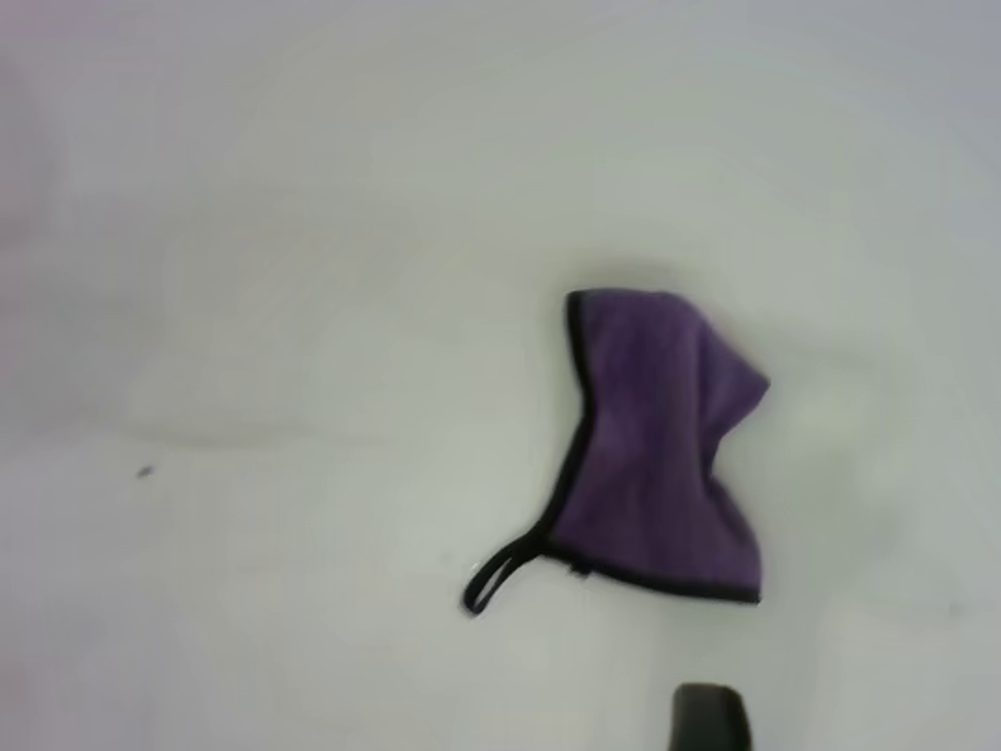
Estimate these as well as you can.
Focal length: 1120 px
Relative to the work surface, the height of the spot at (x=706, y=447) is 0.02 m.
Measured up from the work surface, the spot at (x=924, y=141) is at 0.00 m.
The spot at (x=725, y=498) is 0.02 m above the work surface.
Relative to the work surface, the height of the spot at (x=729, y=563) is 0.02 m.
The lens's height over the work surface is 0.51 m.
